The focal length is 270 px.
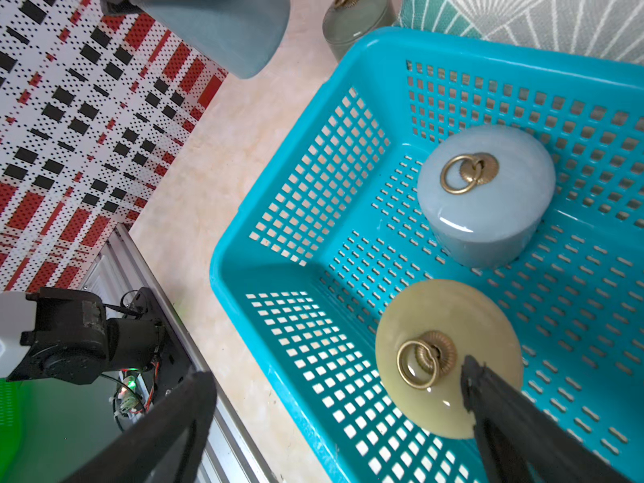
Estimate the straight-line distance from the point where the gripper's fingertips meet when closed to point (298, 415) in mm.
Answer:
91

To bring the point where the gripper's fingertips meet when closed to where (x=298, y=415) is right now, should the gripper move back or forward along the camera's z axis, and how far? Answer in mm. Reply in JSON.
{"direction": "forward", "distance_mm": 73}

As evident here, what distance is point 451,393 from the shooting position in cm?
14.5

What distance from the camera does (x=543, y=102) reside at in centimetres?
17.4

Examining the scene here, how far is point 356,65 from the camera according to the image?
23.9 centimetres

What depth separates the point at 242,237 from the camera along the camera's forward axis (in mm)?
255

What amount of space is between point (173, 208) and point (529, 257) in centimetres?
54.1

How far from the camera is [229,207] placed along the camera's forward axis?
43.4 cm

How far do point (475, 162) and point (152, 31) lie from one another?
0.61 metres

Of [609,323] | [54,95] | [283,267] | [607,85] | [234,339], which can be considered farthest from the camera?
[54,95]

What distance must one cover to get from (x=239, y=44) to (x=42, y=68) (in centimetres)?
45.5

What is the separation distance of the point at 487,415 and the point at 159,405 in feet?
0.32

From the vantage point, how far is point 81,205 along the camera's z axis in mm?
544

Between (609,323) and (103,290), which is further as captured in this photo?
(103,290)

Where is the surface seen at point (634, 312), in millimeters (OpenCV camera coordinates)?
(220, 46, 178)

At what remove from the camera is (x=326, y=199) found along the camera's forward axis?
0.28 meters

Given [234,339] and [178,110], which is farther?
[178,110]

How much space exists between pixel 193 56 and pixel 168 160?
20.6 centimetres

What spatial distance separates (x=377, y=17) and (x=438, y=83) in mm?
114

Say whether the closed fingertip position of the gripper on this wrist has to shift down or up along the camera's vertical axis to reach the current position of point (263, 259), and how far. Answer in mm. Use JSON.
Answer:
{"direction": "up", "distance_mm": 33}

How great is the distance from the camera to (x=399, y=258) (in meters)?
0.27

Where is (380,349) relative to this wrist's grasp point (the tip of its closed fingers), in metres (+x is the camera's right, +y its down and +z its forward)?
(0.032, 0.014, 0.074)

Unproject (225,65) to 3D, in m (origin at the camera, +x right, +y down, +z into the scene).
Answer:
(-0.077, -0.132, 0.219)

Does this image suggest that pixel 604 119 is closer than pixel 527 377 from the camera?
Yes

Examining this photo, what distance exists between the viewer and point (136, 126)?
1.796 ft

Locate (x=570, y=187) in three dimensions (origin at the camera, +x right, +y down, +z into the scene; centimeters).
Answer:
(19.2, -3.9, 19.7)

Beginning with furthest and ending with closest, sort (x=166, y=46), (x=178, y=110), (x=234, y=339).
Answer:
(x=178, y=110) → (x=166, y=46) → (x=234, y=339)
